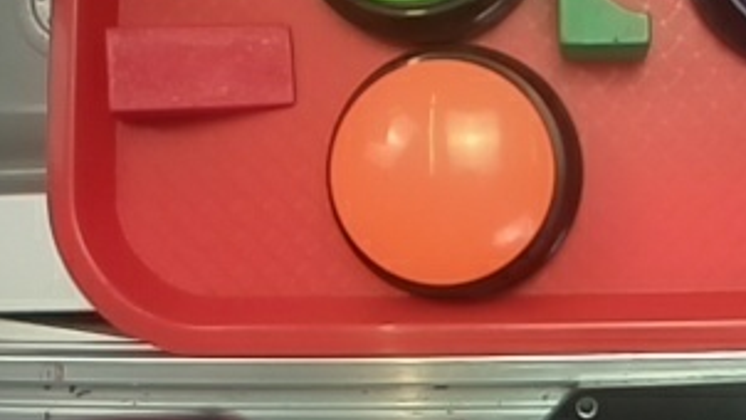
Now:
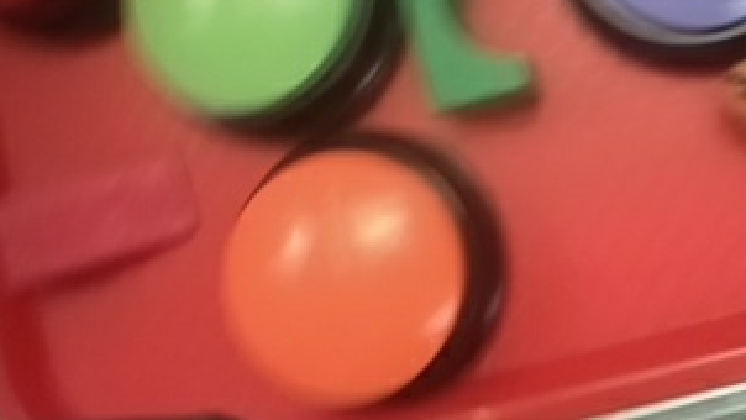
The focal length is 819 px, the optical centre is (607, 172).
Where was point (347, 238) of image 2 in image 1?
[447, 140]
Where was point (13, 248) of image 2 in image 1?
[112, 80]
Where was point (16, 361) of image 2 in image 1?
[84, 188]
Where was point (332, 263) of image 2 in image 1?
[428, 158]
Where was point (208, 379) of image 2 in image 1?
[270, 245]
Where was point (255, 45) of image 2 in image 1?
out of view
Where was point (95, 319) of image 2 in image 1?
[171, 166]
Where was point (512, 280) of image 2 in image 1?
[577, 216]
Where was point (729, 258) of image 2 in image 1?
out of view
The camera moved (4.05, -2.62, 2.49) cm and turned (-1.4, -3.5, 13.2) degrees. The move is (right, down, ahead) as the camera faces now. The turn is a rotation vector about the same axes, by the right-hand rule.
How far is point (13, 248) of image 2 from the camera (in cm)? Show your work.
Same point in image 1: (112, 80)
Lens distortion: too large to triangulate
Depth by eye ≈ 26.4 cm
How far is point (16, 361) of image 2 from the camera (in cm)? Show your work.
Same point in image 1: (84, 188)
Lens distortion: too large to triangulate
Depth by eye ≈ 26.8 cm
